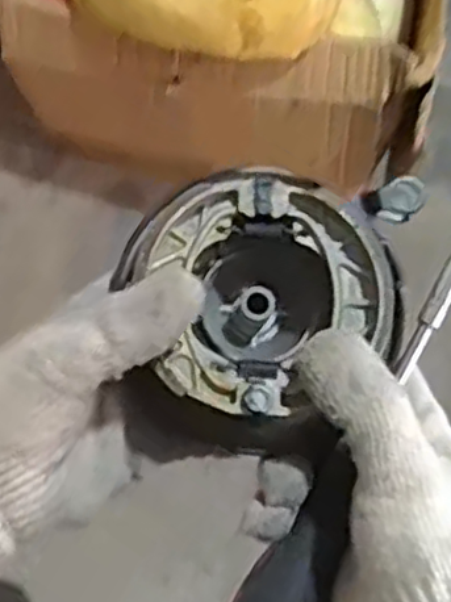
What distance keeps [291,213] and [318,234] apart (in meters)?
0.015

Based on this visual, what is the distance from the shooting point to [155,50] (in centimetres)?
109.9

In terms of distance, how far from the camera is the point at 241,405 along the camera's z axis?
34.4 centimetres

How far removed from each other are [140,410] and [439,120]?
1300 millimetres

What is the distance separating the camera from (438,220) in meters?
1.441

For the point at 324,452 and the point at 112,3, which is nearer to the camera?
the point at 324,452

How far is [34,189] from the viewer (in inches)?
54.51

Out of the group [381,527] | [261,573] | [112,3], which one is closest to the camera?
[381,527]

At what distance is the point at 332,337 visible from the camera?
0.333m

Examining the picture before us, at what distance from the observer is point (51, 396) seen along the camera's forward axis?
32.1cm

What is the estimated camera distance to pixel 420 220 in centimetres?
144.6

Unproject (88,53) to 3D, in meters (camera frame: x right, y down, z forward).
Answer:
(-0.193, -0.350, 1.120)

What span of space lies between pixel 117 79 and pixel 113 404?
86.3 cm

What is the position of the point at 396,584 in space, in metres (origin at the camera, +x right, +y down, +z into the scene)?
(0.062, 0.103, 0.318)

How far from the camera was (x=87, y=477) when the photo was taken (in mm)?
356

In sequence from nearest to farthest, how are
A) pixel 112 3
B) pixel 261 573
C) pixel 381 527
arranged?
pixel 381 527, pixel 261 573, pixel 112 3

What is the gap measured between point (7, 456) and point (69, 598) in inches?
44.25

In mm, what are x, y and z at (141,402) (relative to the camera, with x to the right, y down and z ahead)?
(-38, 45, 371)

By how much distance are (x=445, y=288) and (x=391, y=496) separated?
0.338ft

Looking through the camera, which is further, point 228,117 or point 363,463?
point 228,117

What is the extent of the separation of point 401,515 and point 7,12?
1014mm

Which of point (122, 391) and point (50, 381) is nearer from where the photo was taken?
point (50, 381)

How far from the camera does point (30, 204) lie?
1368 millimetres
